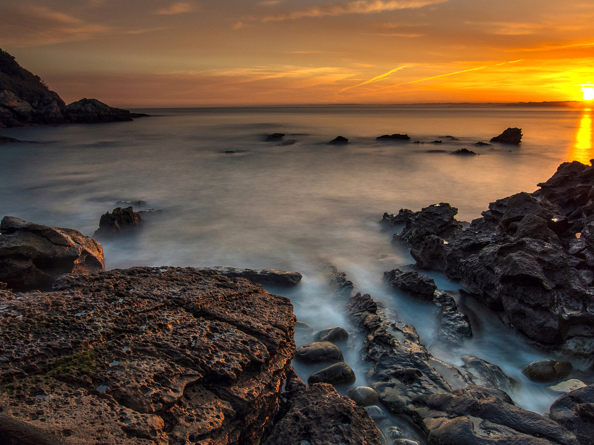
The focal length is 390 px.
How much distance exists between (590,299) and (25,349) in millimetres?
5044

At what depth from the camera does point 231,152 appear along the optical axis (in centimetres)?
2257

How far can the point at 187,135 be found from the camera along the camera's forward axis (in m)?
33.4

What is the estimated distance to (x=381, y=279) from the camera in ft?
19.7

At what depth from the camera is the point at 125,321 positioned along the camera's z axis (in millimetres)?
2545

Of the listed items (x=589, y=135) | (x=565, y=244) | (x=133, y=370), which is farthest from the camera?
(x=589, y=135)

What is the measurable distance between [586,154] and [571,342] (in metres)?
22.6

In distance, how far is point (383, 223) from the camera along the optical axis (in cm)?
890

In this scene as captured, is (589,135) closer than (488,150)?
No

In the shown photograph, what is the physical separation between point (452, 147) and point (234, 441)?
85.2ft

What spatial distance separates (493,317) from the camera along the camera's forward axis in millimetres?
4765

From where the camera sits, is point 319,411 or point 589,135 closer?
point 319,411

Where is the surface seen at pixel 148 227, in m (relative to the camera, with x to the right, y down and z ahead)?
(-3.25, 0.12, 8.54)

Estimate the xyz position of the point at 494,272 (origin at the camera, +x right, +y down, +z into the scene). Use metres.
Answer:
(2.53, 0.64, 4.87)

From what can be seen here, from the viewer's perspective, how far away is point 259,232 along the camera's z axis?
8.35 m

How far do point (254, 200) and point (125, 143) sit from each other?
18.6 metres

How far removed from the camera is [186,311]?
2.83m

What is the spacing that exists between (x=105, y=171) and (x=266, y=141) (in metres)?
15.2

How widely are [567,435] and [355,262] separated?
4.34m

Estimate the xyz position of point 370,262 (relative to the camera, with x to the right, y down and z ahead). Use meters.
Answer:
(1.29, 0.72, 6.75)

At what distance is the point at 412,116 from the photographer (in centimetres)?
7716

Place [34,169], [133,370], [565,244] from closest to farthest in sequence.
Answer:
[133,370] < [565,244] < [34,169]
